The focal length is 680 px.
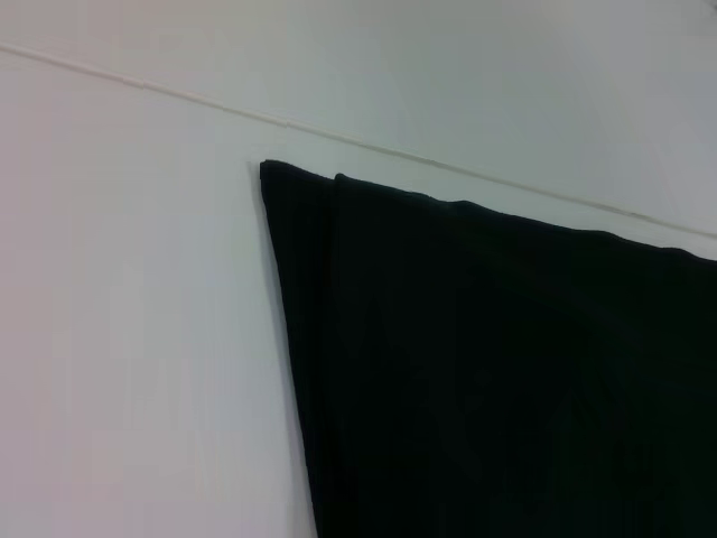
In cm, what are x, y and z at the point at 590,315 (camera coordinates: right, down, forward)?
(11.6, 2.1, 33.2)

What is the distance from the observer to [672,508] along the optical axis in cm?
27.8

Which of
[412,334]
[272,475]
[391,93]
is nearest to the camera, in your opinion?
[272,475]

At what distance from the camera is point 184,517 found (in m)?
0.191

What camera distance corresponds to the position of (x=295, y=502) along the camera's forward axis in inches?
8.25

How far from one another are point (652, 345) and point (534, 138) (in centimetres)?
15.7

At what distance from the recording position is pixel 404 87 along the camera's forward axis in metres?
0.400

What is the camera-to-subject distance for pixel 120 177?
25.8cm

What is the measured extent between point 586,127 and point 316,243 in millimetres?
294

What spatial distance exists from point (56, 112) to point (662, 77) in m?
0.582

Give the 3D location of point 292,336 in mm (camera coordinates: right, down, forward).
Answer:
(-21, 23, 246)

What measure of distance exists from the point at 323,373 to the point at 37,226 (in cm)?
10.7

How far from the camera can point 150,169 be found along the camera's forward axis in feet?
0.880

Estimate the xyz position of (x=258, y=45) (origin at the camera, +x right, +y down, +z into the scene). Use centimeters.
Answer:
(-4.8, -11.8, 35.6)

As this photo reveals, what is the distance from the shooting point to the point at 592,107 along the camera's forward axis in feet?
1.711

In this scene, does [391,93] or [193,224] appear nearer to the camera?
[193,224]

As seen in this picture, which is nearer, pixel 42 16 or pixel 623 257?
pixel 42 16

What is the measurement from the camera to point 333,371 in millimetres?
240

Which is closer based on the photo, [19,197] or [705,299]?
[19,197]

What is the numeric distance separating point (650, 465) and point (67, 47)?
0.299 metres

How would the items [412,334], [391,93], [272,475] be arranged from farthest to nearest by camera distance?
[391,93] > [412,334] > [272,475]

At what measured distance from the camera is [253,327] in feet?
0.799

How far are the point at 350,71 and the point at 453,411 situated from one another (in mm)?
215
